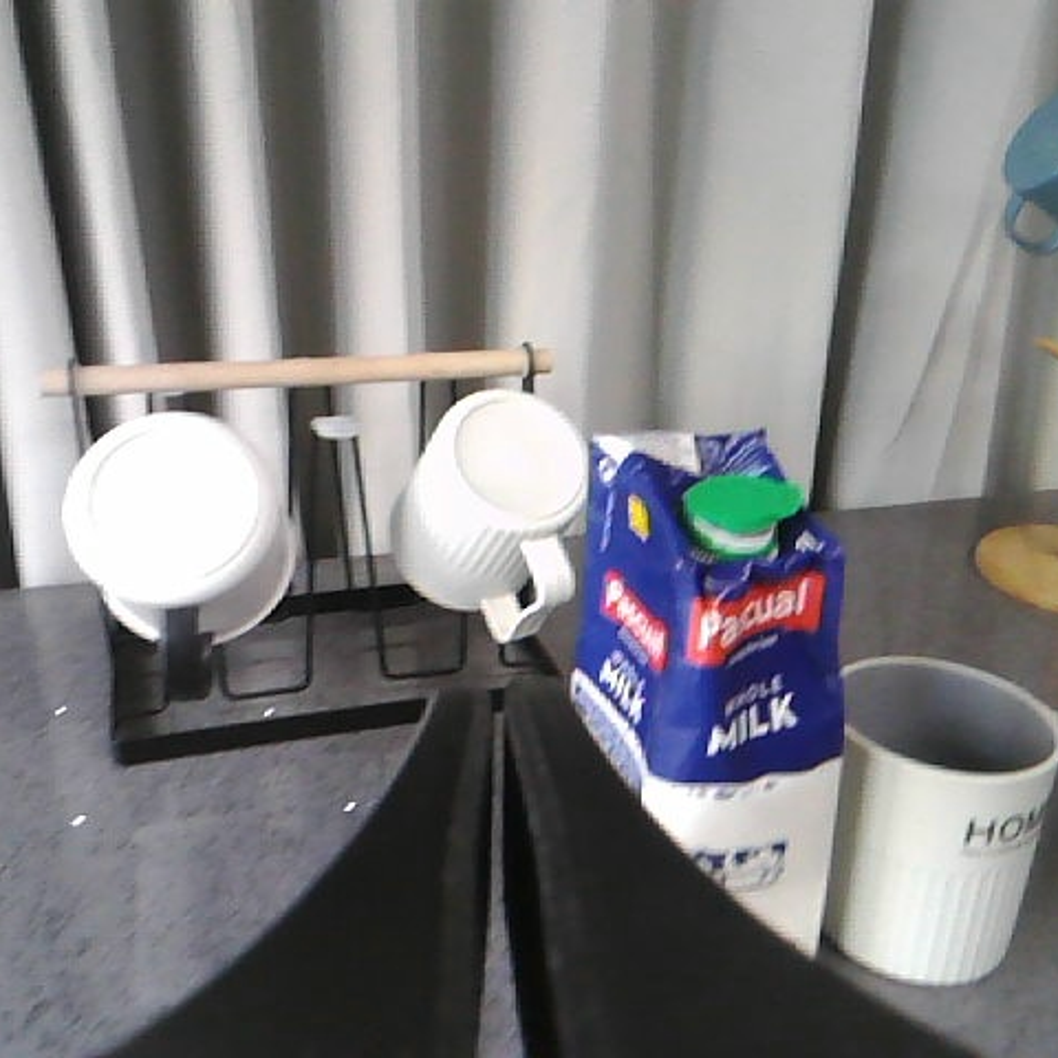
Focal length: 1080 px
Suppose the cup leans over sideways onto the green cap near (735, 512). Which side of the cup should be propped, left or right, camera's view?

Left

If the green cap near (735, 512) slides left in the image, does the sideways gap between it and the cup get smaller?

No

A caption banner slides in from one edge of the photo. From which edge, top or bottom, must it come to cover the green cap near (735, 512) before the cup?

Top

